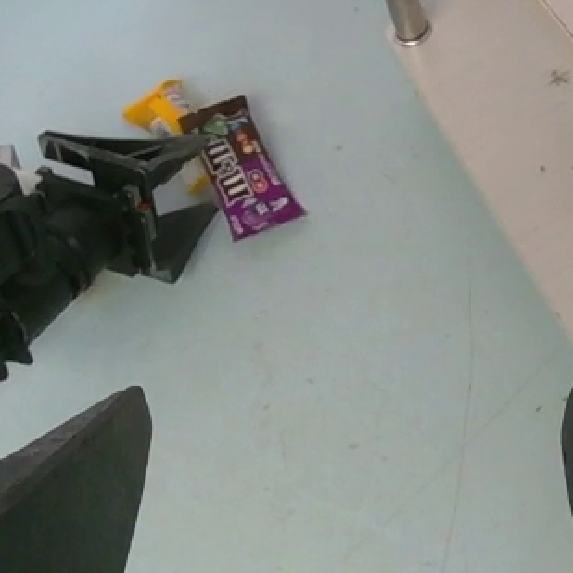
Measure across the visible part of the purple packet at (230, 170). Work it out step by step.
Real size ≈ 5.4 cm
Edge pixels: (210, 180), (267, 154)
Size in pixels = √((267 − 210)² + (180 − 154)²) = 63 px
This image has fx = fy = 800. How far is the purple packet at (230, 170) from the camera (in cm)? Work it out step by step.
Distance = focal length × real size / size in pixels = 800 × 5.4 / 63 = 68.6 cm
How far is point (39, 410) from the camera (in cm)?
65.7
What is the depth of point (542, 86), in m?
0.57
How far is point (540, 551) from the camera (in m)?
0.50
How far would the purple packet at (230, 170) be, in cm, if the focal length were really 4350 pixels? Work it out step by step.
Distance = focal length × real size / size in pixels = 4350 × 5.4 / 63 = 372.9 cm
